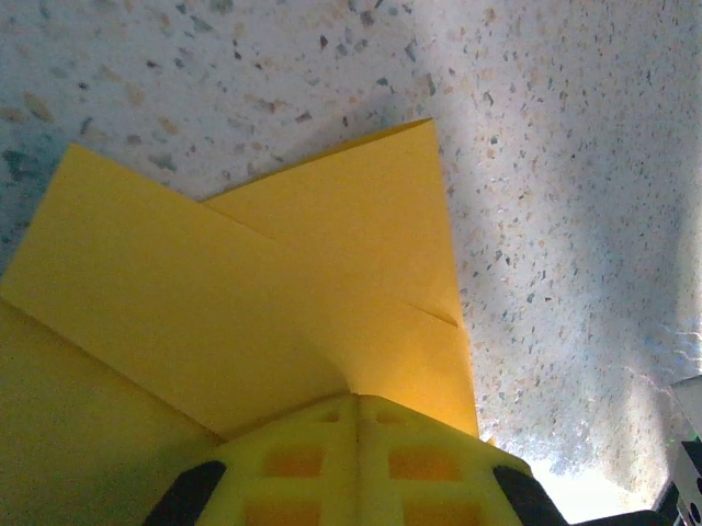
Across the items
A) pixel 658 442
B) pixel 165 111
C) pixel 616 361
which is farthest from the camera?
pixel 658 442

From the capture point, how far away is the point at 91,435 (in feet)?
0.204

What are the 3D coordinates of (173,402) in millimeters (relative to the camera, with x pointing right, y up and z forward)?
(-28, -23, 68)

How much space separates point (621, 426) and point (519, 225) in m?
0.163

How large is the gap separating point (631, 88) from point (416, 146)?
12.4cm

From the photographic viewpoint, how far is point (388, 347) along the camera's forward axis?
3.74 inches

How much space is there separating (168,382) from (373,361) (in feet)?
0.139

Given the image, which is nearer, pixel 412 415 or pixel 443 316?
pixel 412 415

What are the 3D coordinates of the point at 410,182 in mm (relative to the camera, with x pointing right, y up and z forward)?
(13, 17, 92)

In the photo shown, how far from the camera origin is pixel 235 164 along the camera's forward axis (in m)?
0.069

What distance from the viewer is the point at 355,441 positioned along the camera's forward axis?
70 millimetres

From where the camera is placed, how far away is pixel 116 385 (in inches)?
2.49

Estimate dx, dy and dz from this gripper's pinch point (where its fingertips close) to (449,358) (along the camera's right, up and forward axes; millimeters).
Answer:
(24, 10, 16)

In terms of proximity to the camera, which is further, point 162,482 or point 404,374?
point 404,374

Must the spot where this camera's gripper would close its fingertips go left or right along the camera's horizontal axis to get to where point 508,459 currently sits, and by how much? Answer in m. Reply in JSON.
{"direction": "right", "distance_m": 0.023}

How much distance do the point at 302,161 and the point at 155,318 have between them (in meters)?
0.036

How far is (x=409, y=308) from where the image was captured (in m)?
0.098

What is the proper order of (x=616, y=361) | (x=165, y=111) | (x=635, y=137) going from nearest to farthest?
(x=165, y=111), (x=635, y=137), (x=616, y=361)

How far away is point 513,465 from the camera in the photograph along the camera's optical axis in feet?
0.208

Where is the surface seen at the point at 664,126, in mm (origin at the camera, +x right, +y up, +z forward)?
(142, 62, 191)

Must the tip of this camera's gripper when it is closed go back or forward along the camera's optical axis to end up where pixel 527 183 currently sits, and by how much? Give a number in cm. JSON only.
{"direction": "forward", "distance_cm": 3.3}

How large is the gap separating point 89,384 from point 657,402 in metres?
0.307

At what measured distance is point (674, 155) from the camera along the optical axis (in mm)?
206

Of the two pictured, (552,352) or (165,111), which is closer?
(165,111)

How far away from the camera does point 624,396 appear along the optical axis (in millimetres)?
216

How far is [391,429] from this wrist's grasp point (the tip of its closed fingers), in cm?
2.0

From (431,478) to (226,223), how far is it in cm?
5.5
